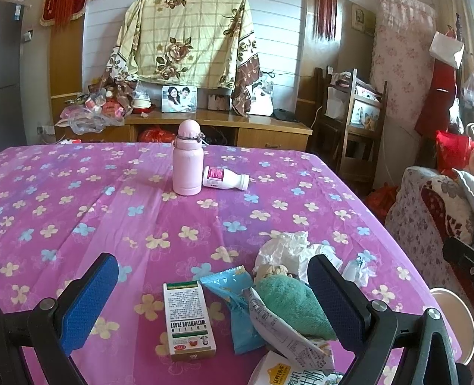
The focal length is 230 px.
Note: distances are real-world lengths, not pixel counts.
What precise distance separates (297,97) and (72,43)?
1904 millimetres

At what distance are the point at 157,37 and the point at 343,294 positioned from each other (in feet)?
5.63

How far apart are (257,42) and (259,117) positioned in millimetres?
614

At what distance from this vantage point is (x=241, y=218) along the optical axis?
18.43 inches

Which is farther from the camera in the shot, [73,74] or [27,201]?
[73,74]

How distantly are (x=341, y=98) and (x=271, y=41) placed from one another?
0.68 metres

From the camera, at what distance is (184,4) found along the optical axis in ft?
3.79

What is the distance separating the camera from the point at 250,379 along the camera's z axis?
18.1 cm

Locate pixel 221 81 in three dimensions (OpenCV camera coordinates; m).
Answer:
(-0.089, -0.731, 1.396)

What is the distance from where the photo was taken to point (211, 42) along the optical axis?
1338 mm

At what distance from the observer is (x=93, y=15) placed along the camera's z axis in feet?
3.65

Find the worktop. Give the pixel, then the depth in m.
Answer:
(75, 182), 0.502 m

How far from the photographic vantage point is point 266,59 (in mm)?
1569

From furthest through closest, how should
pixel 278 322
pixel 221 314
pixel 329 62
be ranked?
1. pixel 329 62
2. pixel 221 314
3. pixel 278 322

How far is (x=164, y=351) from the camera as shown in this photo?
0.21 m

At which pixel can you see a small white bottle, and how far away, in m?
(225,178), 0.541 m

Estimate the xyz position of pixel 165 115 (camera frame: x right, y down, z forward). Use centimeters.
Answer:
(-47.4, -52.2, 143.2)

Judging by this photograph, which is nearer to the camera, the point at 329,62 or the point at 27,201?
the point at 27,201

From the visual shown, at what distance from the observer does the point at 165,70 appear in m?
1.40
